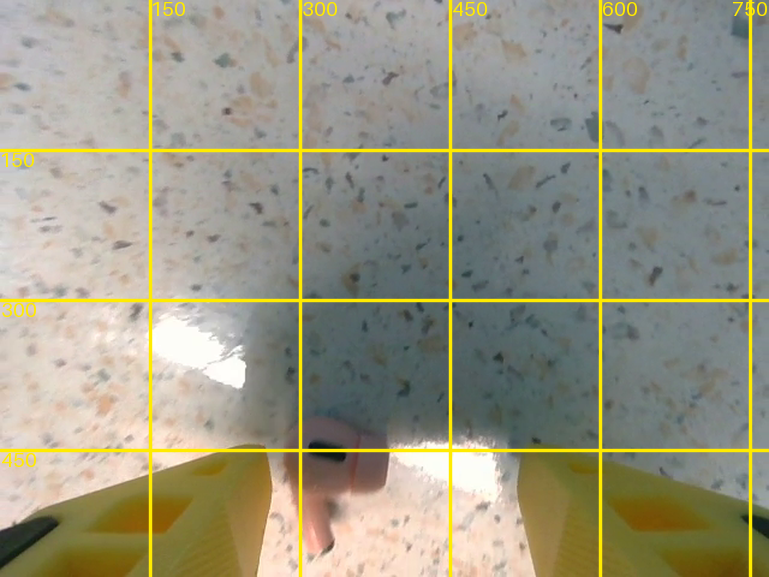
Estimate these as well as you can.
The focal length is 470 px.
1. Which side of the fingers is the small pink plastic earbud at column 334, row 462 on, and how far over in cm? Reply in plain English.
Laterally, the small pink plastic earbud at column 334, row 462 lies away from the gripper tips by 1.2 centimetres left.
